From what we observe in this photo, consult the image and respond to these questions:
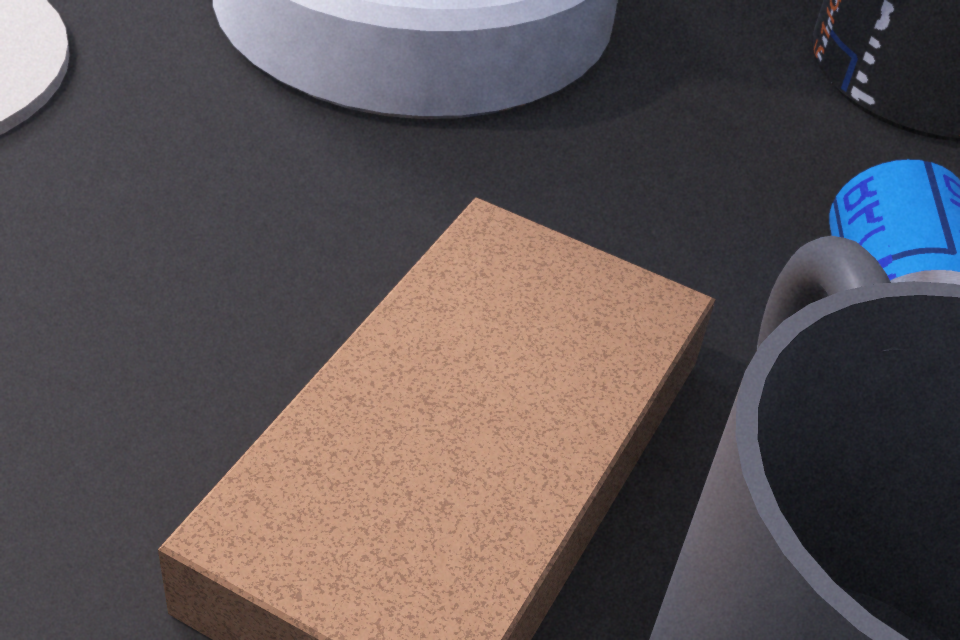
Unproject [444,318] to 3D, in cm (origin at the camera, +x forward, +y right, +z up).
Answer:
(26.5, -0.7, 0.0)

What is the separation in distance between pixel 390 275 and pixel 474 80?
0.067 metres

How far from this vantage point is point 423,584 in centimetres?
21.9

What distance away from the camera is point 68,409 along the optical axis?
268 mm

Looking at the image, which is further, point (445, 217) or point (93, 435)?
point (445, 217)

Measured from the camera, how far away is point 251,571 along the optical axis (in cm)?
21.8

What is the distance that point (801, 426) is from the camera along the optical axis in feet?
0.690

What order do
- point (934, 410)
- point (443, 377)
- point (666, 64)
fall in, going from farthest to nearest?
point (666, 64), point (443, 377), point (934, 410)

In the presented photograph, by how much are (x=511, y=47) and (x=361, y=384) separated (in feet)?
0.411

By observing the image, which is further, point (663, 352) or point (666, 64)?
point (666, 64)

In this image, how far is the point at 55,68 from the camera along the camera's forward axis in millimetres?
345

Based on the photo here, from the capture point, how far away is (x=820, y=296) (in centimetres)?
23.2

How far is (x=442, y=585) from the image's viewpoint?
0.719ft

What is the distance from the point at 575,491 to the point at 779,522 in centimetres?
7.9

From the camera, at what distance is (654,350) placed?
0.264 metres

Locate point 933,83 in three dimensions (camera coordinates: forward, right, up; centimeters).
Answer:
(35.0, 12.6, 6.6)

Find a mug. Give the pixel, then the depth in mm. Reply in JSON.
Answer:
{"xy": [833, 467], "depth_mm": 223}

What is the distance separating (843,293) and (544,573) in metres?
0.073
